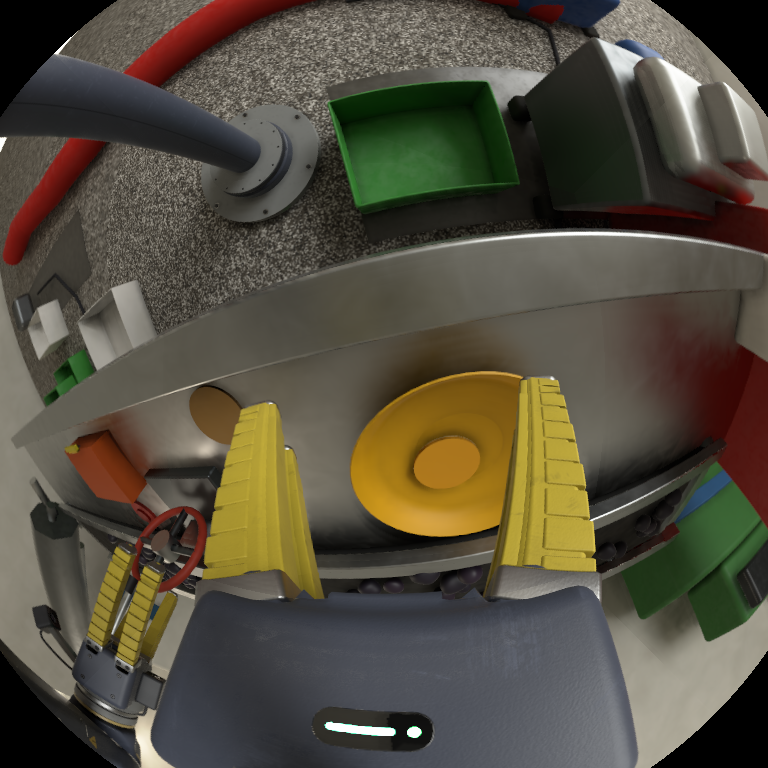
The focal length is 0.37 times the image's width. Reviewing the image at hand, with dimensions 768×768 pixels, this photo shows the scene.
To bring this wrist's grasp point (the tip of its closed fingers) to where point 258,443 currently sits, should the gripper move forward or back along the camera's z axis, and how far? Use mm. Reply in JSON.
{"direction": "back", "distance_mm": 41}

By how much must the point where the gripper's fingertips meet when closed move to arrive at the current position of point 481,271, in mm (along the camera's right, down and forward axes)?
(70, -111, 59)

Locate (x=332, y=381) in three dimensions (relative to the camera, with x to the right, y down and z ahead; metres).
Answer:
(-0.060, -0.003, 0.323)

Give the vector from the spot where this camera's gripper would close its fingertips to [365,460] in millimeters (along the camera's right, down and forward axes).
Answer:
(-31, 73, 192)

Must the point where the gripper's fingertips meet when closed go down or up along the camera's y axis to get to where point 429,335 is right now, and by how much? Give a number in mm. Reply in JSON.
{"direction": "up", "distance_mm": 73}

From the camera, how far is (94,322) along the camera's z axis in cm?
106.7

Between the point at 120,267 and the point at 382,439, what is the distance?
5.835 feet

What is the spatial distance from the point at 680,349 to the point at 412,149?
3.465 ft

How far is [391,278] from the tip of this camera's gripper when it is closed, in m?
0.12

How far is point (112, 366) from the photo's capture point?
0.833ft

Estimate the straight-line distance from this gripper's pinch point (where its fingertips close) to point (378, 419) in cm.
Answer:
14.5

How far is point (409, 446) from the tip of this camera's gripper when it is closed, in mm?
219

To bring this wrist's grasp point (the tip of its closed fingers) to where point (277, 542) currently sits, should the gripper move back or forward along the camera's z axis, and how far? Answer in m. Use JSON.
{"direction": "back", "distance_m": 0.082}

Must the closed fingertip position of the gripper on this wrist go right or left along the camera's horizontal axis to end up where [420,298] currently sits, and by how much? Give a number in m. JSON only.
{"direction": "right", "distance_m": 0.021}

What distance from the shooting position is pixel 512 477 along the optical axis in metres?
0.08

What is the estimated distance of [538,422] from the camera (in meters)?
0.09

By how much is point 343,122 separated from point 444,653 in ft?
4.17

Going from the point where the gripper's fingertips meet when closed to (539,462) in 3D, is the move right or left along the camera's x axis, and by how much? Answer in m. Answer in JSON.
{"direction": "right", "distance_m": 0.040}

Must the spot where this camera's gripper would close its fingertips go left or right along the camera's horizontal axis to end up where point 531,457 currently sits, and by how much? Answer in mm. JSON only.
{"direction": "right", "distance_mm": 38}

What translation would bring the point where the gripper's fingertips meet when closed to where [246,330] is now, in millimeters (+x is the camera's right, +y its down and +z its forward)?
(-133, -70, 87)
